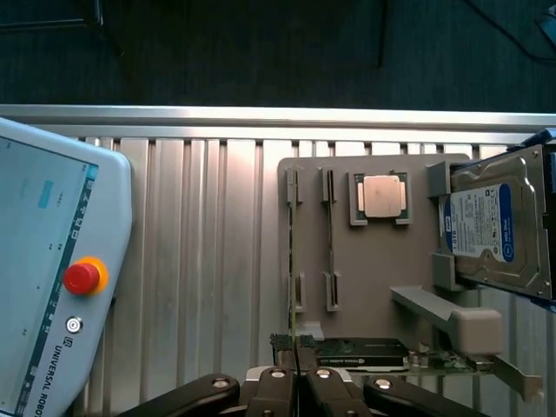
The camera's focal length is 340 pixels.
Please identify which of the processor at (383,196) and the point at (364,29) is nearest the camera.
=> The processor at (383,196)
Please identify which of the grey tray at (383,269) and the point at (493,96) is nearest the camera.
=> The grey tray at (383,269)
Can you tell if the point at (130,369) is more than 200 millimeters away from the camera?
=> Yes
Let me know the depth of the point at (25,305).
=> Around 340 millimeters
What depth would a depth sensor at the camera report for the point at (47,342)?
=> Around 335 millimeters
